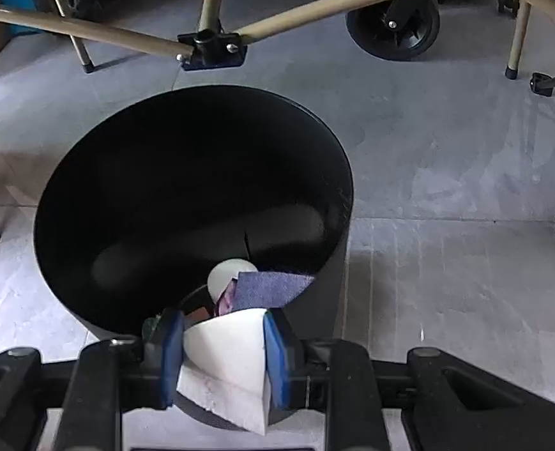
From the camera's point of view, is the point at [18, 249] more than 1.3 meters away? Reply YES or NO. NO
The point at [337, 289] is it farther from camera than the point at [409, 59]? Reply YES or NO. NO
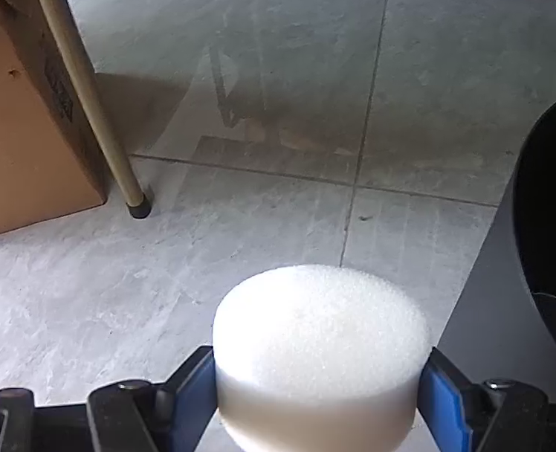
From the camera's point of view, is the point at [395, 61] more than 0.8 meters away? Reply YES or NO. NO
The point at [369, 4] is it farther from camera than the point at [430, 279]? Reply YES or NO. YES
